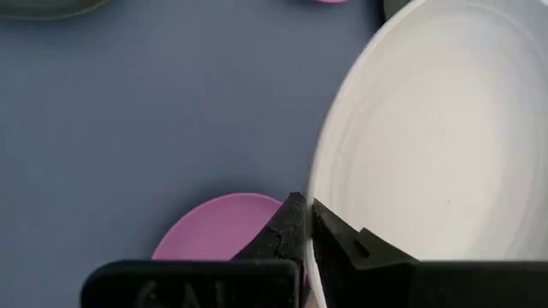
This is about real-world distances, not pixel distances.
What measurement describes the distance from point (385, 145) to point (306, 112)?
243 mm

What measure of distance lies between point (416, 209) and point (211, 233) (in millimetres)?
251

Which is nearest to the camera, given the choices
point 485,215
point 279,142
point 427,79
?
point 427,79

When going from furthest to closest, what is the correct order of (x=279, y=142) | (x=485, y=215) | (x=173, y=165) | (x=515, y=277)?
(x=279, y=142), (x=173, y=165), (x=485, y=215), (x=515, y=277)

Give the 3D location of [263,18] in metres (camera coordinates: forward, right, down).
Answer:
(0.323, -0.014, -0.161)

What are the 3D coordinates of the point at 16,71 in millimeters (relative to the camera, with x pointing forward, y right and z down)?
(235, -222, -72)

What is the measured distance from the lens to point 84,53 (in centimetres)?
25.3

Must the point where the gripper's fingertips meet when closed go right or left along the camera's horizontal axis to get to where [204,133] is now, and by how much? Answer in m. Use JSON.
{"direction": "left", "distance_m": 0.092}

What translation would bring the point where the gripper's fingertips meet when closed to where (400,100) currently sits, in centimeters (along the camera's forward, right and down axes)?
(2.3, 4.9, -4.5)

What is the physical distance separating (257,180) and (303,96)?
12.6 cm

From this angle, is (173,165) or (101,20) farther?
(173,165)

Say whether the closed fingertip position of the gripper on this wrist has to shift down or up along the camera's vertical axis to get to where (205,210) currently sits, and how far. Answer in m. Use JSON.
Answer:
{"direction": "down", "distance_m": 0.046}

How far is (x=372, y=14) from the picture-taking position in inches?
15.45

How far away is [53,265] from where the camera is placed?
10.71 inches

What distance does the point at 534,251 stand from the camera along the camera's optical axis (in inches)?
6.63

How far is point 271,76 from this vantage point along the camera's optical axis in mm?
340

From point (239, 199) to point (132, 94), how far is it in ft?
0.55

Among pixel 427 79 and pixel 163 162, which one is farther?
pixel 163 162

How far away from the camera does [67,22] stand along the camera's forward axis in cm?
24.4

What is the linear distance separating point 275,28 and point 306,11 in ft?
0.17

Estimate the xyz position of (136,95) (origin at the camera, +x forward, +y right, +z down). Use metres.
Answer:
(0.279, -0.141, -0.061)

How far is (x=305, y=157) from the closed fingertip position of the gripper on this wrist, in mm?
276

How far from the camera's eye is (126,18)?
0.26 m

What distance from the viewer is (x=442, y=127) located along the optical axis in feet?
0.47

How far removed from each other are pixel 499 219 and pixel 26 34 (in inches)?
15.11

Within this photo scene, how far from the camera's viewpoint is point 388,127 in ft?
0.44

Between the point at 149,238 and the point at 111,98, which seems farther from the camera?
the point at 149,238
